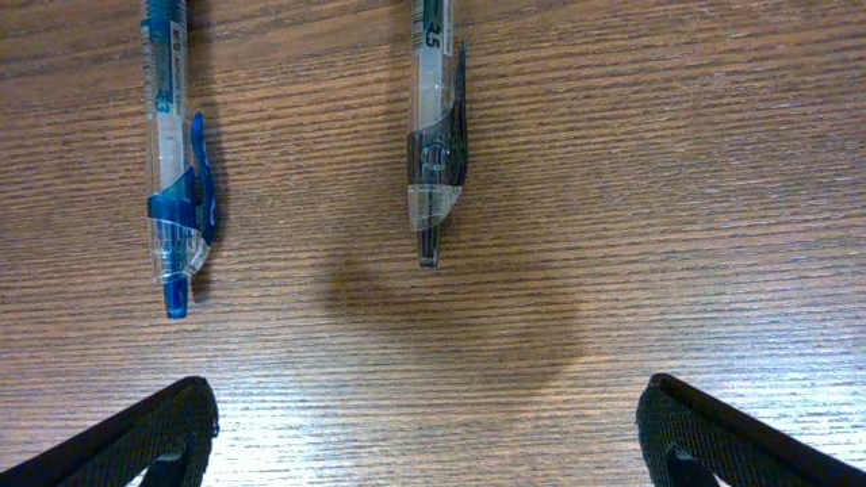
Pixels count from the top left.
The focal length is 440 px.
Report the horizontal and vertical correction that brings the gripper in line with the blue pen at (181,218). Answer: left: 6.6 centimeters and up: 2.8 centimeters
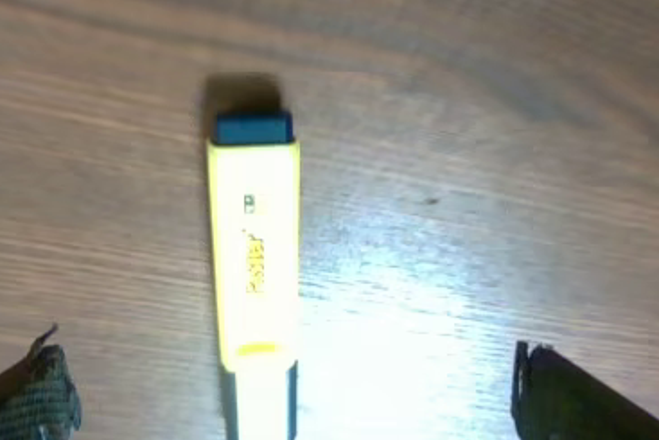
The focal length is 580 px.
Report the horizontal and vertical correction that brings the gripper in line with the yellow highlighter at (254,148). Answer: left: 1.2 centimeters and up: 0.9 centimeters
